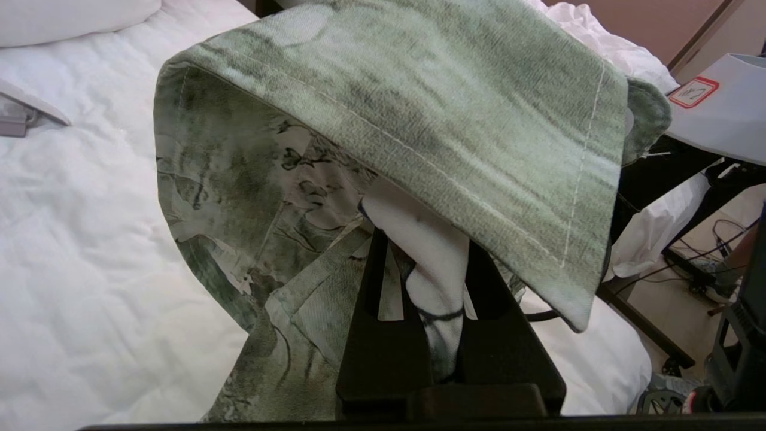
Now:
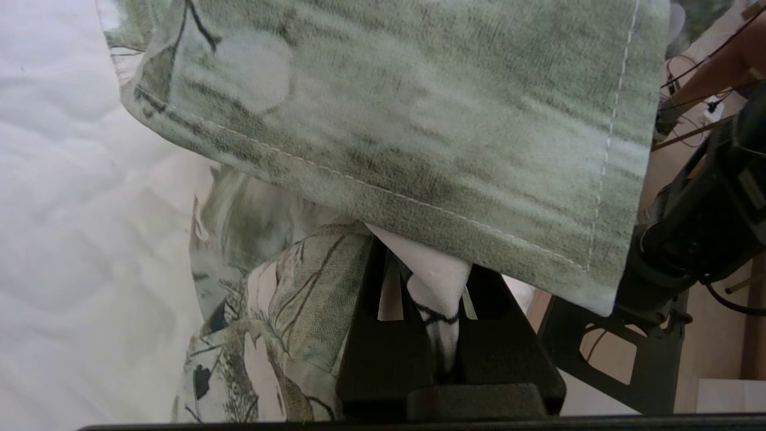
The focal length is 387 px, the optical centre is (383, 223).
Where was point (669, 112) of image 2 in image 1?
[726, 275]
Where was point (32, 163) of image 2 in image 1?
[206, 298]
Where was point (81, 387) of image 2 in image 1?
out of view
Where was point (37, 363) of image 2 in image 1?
out of view
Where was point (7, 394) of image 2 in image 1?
out of view
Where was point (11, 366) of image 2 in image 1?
out of view
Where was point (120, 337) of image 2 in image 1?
out of view
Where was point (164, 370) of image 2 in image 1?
out of view
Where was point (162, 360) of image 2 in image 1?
out of view
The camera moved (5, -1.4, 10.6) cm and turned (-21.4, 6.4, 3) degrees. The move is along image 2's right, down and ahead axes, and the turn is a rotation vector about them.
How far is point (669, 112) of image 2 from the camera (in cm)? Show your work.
Match in image 1: (726, 275)
Lens distortion: small
Without the rotation = (726, 275) rotated by (21.4, -6.4, -3) degrees = (662, 114)
Disparity in x = 662 - 669 = -7 px, too small to triangulate
Depth: about 156.1 cm
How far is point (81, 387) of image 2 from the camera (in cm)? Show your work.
Match in image 1: out of view, so can't triangulate
Depth: about 29.2 cm
